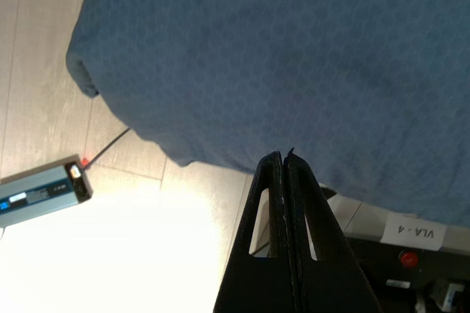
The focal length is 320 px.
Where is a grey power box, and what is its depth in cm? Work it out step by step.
Location: (52, 190)
Opposite edges: (31, 174), (45, 213)
Apparent size = √((45 − 31)² + (213 − 174)²) = 41 px
True size ≈ 9.8 cm
Distance from the camera = focal length × true size ÷ apparent size = 320 × 9.8 ÷ 41 = 76.5 cm
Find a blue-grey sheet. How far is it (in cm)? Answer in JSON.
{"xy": [372, 82], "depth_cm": 17.4}
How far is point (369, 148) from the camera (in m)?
0.202
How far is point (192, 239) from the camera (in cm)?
77.3
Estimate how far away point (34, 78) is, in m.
0.704
